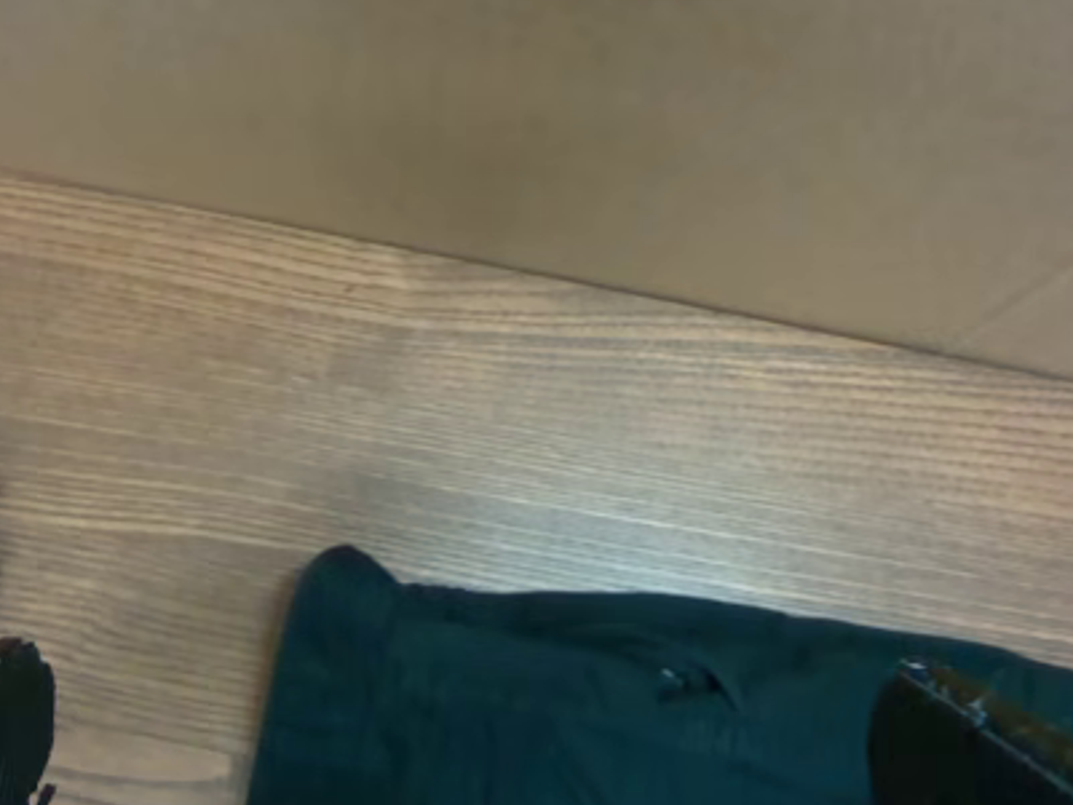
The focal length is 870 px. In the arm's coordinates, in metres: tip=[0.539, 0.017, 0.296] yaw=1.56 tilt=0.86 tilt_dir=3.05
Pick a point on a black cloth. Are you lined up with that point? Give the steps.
Black cloth: pixel (504, 726)
Where the gripper would land, going straight down: (396, 735)
Gap right in the picture ≈ 0.045 m
Gap up in the picture ≈ 0.003 m
Picture right, in the arm's axes = (cos(yaw), sin(yaw)) = (cos(1.56), sin(1.56)) = (0.011, 1.000)
Picture up, in the arm's axes = (-sin(yaw), cos(yaw)) = (-1.000, 0.011)
Move = gap right · picture right + gap up · picture up = 0.045 · (0.011, 1.000) + 0.003 · (-1.000, 0.011) = (-0.003, 0.045) m
Goal = tip + move = (0.539, 0.017) + (-0.003, 0.045) = (0.536, 0.062) m
Distance to move = √((-0.003)² + 0.045²) = 0.045 m
Lined up (within 0.02 m)? 0.045 ≥ 0.02, so no
